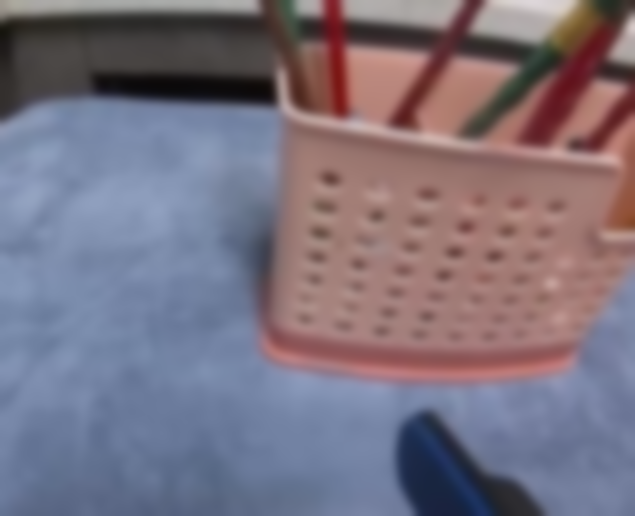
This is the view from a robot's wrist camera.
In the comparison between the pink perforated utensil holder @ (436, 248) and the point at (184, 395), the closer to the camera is the pink perforated utensil holder @ (436, 248).
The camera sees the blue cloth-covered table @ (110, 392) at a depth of 269 mm.
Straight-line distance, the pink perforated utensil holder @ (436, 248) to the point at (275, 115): 250 mm.
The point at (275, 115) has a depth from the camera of 449 mm.
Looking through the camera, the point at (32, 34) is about 552 mm away.
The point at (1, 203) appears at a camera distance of 349 mm.
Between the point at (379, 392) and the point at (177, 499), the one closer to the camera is the point at (177, 499).
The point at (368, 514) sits 247 mm from the camera.
